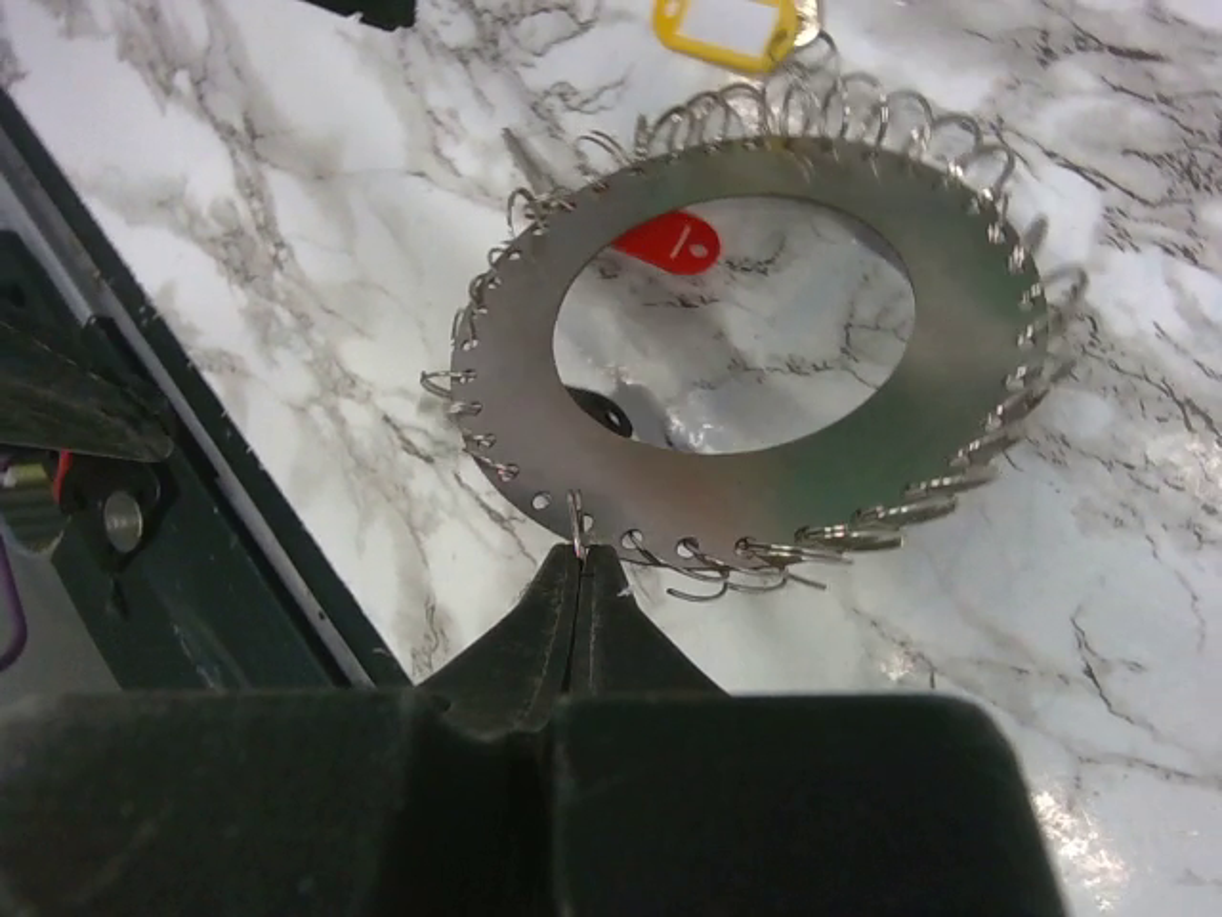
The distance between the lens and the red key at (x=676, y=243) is 217 mm.
